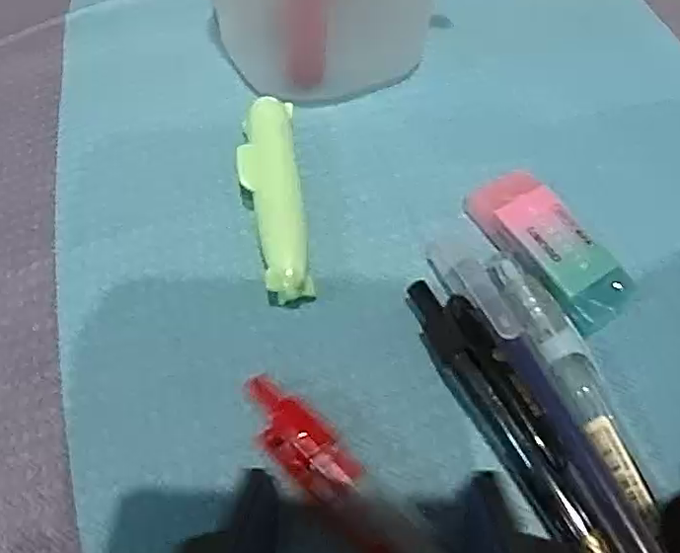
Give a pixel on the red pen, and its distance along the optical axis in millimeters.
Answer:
(306,440), 128 millimeters

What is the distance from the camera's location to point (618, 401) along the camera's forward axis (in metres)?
0.135

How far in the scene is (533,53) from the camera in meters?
0.209

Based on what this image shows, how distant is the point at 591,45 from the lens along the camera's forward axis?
0.706 ft

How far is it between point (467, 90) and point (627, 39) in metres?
0.088

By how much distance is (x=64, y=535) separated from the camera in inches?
4.57

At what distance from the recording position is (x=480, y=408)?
5.16 inches

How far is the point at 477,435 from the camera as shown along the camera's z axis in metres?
0.131

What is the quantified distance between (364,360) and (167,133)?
9.7cm

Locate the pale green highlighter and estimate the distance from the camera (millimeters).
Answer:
(276, 195), 155 millimeters

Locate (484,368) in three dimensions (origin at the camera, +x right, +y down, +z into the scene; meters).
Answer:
(0.032, 0.020, 0.131)

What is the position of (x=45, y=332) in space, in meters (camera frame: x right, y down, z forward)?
(-0.076, 0.013, 0.144)

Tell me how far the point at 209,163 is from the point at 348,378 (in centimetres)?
7.9

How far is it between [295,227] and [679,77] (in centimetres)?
17.4

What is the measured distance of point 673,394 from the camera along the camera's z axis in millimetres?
136

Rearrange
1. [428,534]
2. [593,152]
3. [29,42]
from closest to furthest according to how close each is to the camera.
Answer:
1. [428,534]
2. [593,152]
3. [29,42]

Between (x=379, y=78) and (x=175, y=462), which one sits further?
(x=379, y=78)

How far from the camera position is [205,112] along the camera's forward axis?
0.612 ft

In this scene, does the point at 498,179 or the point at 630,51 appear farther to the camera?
the point at 630,51
